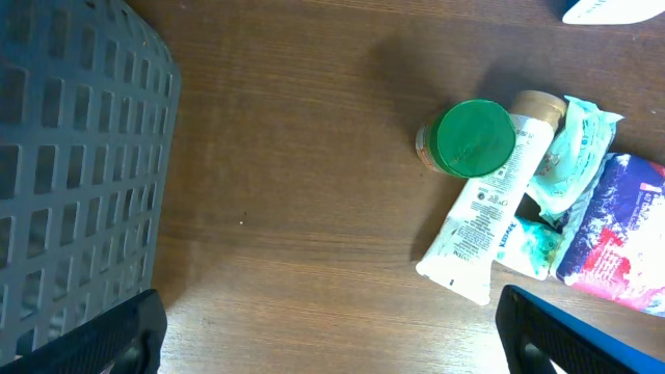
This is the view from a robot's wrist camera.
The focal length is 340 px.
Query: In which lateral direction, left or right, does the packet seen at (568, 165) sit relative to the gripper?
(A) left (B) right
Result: B
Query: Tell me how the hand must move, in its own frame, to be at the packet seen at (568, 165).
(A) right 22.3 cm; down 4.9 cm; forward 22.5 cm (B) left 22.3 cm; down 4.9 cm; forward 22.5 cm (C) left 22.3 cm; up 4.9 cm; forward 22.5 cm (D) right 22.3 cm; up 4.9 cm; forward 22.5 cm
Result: A
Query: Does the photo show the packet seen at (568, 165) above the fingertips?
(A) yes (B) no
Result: A
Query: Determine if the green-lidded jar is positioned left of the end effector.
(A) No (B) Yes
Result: A
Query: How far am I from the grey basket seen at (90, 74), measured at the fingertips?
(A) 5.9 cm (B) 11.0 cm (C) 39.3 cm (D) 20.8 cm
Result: D
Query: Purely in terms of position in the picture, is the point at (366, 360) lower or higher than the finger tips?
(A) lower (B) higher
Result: A
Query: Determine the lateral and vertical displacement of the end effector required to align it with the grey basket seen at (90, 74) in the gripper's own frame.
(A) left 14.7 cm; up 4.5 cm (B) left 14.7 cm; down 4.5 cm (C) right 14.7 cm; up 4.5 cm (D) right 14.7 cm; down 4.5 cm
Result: A
